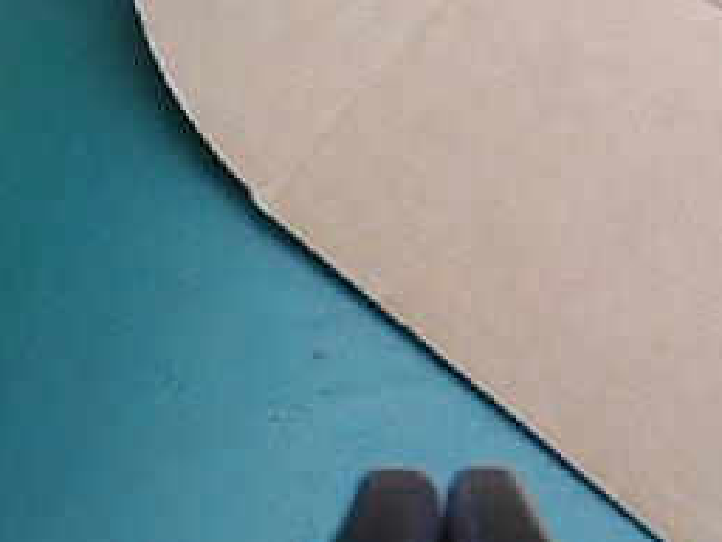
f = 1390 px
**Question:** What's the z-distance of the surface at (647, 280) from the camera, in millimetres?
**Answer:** The surface at (647, 280) has a depth from the camera of 286 mm.

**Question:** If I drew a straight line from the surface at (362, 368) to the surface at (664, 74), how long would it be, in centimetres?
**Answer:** The actual distance between the surface at (362, 368) and the surface at (664, 74) is close to 10.0 cm.

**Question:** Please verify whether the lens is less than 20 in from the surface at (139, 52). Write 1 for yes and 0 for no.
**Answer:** 1

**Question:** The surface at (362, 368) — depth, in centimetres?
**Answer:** Along the camera's viewing axis, the surface at (362, 368) is 27.6 cm out.

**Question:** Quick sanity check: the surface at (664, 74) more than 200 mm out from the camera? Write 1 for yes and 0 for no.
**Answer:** 1

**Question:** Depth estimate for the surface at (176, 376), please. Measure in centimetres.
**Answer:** The surface at (176, 376) lies at roughly 27.4 cm from the camera.

